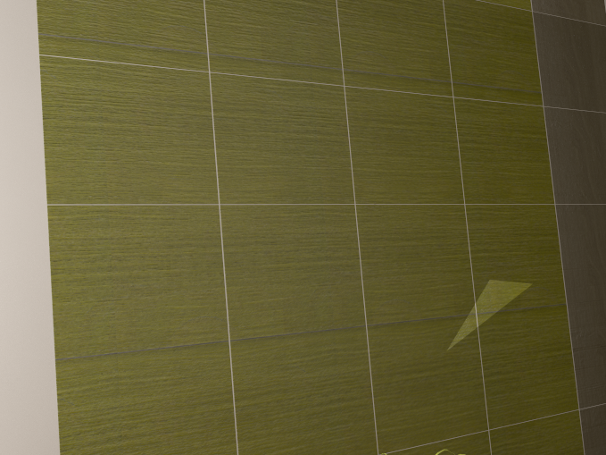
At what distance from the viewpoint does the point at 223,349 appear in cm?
236

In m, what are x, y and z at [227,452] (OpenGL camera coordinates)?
(-0.22, -0.66, -2.32)

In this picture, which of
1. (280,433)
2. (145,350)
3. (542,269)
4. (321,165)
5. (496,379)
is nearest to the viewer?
(145,350)

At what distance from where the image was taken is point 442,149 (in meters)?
2.96

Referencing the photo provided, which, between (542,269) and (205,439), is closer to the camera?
(205,439)

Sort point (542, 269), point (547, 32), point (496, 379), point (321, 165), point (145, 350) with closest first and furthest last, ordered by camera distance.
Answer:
point (145, 350)
point (321, 165)
point (496, 379)
point (542, 269)
point (547, 32)

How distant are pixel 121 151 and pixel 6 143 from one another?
1.04ft

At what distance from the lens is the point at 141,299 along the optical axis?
2.24 meters

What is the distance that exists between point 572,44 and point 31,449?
9.02 ft

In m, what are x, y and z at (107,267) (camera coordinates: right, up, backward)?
(-0.54, -0.11, -2.20)

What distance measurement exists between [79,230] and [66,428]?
527mm

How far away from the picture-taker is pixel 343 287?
2632mm

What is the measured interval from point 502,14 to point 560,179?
726mm

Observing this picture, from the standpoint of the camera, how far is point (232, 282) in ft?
7.89

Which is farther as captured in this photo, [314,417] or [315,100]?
[315,100]

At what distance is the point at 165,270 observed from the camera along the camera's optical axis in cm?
229

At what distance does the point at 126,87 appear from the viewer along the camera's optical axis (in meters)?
2.30

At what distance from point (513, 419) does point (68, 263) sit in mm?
1778

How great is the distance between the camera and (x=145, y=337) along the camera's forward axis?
2230mm

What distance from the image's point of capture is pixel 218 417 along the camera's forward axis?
2.32 m

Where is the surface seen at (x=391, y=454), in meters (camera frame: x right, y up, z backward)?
(0.30, -0.76, -2.65)

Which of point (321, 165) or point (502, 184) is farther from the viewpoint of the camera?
point (502, 184)

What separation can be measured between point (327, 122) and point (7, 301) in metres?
1.20
